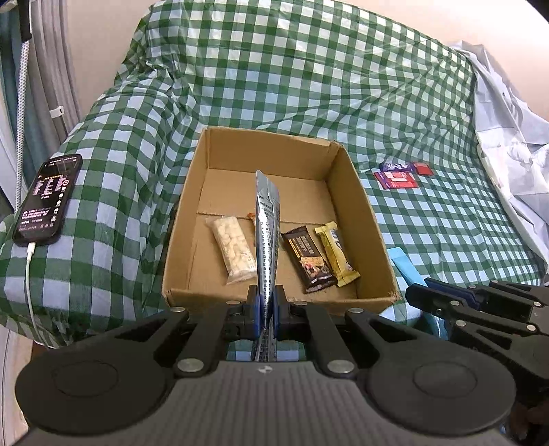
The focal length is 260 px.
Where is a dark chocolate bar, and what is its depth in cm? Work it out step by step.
Pixel: (315, 273)
Opposite edges: (294, 265), (320, 253)
Size in the image = sqrt((320 - 294)**2 + (265 - 253)**2) = 29 px
Physical size ~ 4.6 cm
Distance = focal length * physical size / size in the image = 260 * 4.6 / 29 = 41.2 cm
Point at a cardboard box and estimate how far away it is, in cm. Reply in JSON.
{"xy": [313, 174], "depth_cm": 54.2}
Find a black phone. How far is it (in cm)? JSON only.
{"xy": [56, 183], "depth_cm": 25.4}
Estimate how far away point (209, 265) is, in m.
0.380
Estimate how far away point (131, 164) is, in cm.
36.1
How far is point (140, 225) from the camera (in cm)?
37.4
